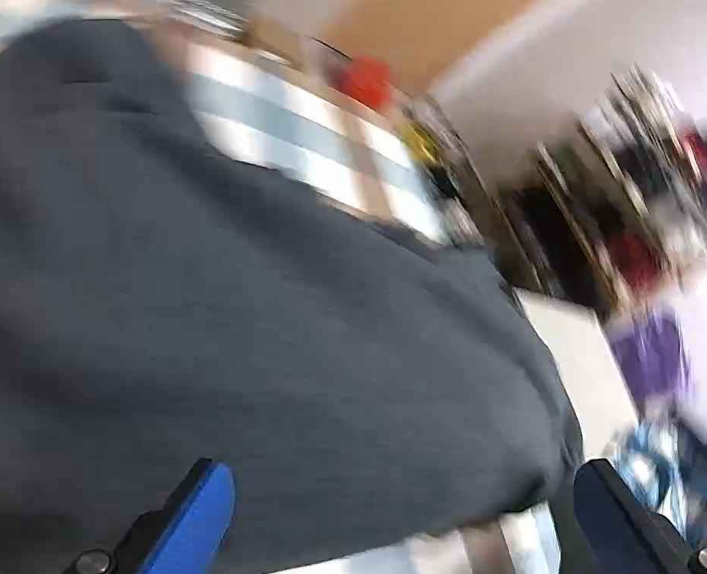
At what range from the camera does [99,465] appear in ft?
0.599

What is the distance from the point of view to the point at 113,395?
0.197m

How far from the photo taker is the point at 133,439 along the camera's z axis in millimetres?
197

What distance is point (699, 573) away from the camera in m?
0.058

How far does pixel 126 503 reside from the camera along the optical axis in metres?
0.181

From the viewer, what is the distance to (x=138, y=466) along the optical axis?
19.2cm

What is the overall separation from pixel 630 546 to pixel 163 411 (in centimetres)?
20.0

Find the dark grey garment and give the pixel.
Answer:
[157,307]

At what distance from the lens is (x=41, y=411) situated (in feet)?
0.575

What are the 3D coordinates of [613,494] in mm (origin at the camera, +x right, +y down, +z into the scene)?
(56, 45, 86)

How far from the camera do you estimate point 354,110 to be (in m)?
0.676

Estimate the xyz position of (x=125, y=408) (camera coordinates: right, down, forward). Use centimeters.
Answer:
(-10.8, 5.4, 19.9)
